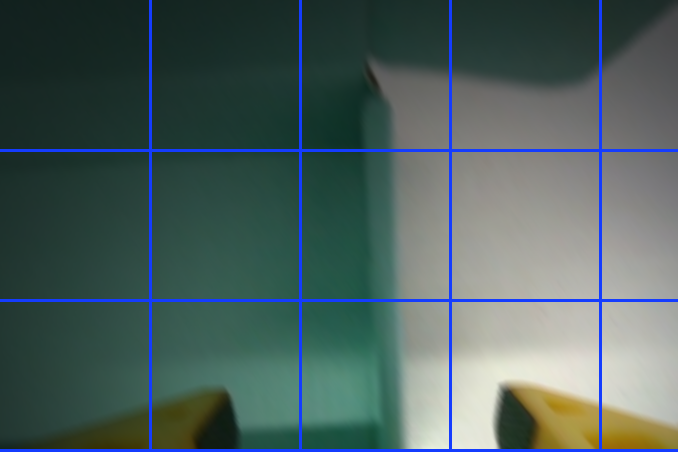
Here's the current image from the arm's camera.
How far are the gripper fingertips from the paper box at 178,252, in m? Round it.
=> 0.08 m.
